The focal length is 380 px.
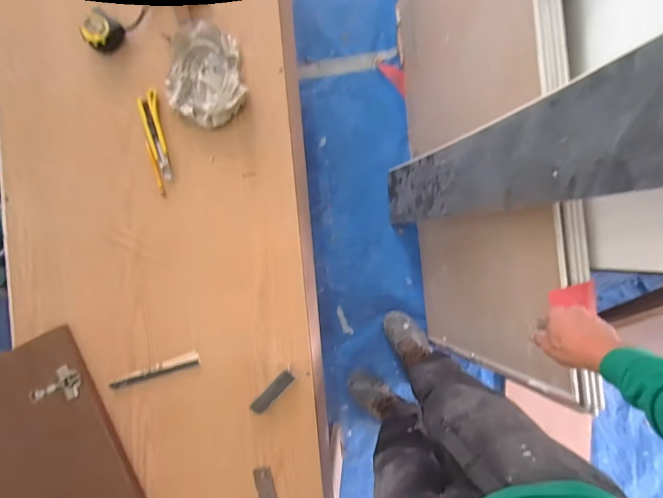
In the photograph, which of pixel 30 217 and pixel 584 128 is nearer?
pixel 584 128

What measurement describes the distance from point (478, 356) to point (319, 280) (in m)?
0.563

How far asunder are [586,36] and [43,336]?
1205 millimetres

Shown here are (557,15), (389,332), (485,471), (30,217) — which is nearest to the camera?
(485,471)

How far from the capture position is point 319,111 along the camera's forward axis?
1.360m

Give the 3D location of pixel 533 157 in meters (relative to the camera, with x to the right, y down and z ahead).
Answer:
(0.359, -0.163, 0.682)

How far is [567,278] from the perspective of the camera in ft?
2.323

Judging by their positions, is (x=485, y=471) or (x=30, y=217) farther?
(x=30, y=217)

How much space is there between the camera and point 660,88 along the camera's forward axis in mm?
461

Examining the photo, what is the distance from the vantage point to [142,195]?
753 mm

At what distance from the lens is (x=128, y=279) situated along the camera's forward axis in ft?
2.482

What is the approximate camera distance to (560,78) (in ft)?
2.346

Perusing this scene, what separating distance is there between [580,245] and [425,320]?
0.653 meters

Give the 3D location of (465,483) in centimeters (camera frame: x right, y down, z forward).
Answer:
(18.6, 32.4, 52.2)

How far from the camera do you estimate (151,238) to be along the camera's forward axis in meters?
0.738

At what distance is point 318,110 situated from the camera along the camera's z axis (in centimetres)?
136.1

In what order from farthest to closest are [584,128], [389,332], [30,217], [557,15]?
[389,332] > [30,217] > [557,15] > [584,128]

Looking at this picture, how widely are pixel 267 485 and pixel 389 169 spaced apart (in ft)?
3.320

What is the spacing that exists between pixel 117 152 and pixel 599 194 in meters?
0.891

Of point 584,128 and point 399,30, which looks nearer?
point 584,128

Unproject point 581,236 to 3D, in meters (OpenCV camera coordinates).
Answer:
(0.463, -0.024, 0.710)

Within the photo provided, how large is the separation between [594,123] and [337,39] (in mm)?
1021

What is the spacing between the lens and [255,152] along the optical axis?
0.735m
